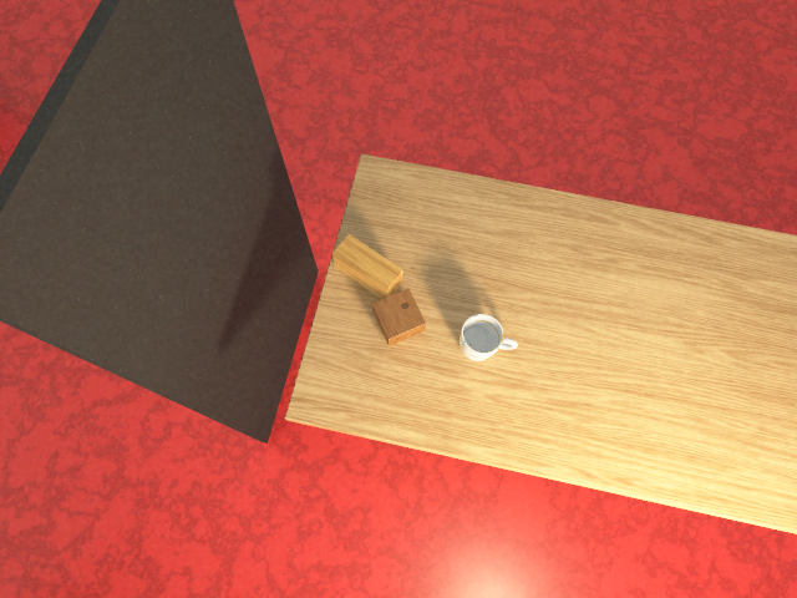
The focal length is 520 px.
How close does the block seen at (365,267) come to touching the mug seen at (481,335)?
144 mm
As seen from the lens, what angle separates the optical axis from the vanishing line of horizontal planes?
69°
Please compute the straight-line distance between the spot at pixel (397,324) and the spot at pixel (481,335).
157 mm
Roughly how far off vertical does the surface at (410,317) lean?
90°
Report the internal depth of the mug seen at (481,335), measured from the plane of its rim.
54 mm
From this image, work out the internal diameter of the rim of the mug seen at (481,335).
67 mm
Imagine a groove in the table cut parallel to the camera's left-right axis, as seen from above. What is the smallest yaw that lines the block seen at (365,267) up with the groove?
36°
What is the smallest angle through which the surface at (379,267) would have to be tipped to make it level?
0°
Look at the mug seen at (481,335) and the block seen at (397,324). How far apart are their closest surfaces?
63 mm
